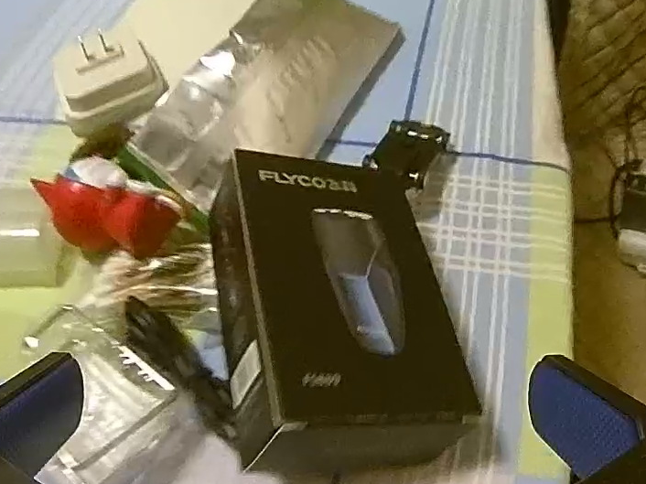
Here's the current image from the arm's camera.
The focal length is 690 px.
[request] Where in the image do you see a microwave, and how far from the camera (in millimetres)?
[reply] No microwave in view
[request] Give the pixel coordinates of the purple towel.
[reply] No purple towel in view
[request] At which pixel can you see a black shaver box, and how far away, in millimetres?
[reply] (341,301), 241 mm
